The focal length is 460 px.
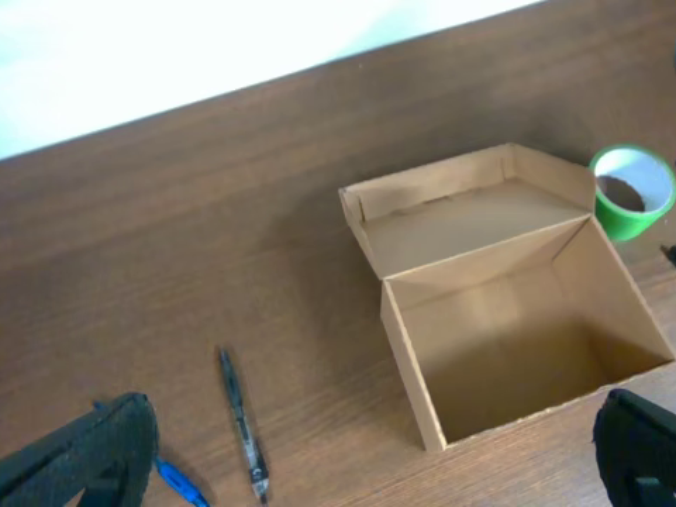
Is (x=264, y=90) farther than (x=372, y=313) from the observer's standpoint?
Yes

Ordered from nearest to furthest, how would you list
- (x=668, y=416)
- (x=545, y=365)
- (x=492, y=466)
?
(x=668, y=416) < (x=492, y=466) < (x=545, y=365)

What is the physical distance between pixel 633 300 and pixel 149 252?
464 millimetres

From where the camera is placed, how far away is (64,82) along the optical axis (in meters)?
0.511

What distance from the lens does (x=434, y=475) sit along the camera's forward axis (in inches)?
15.37

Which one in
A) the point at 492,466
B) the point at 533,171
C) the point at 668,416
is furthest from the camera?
the point at 533,171

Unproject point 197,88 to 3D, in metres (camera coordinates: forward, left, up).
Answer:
(0.570, 0.167, 0.200)

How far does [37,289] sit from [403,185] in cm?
39.2

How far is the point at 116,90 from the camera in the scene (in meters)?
0.540

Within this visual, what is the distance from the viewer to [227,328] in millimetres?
463

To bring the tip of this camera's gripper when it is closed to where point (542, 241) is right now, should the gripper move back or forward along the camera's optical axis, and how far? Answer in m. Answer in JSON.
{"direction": "forward", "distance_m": 0.297}

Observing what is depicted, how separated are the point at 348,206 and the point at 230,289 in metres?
0.147

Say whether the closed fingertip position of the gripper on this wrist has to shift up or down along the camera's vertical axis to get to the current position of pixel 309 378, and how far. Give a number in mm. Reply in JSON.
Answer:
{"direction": "down", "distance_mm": 83}

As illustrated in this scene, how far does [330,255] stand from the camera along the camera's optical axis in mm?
485

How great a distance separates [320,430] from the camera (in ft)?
1.361

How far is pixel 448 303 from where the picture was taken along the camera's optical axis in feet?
1.476

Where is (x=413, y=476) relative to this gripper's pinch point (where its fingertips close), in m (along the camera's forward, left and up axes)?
(0.297, -0.057, -0.160)

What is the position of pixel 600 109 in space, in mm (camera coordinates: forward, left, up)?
(534, -325, 179)

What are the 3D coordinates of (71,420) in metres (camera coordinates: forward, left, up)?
(0.443, 0.243, -0.153)

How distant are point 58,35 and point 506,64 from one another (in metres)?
0.500

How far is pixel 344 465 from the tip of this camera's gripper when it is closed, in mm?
342

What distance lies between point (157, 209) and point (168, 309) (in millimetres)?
120

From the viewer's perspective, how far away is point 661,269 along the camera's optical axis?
44.4 centimetres

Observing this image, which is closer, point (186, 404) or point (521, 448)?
point (521, 448)

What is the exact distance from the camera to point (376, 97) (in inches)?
22.32

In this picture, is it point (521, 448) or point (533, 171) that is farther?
point (533, 171)

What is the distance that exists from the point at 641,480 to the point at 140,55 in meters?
0.569
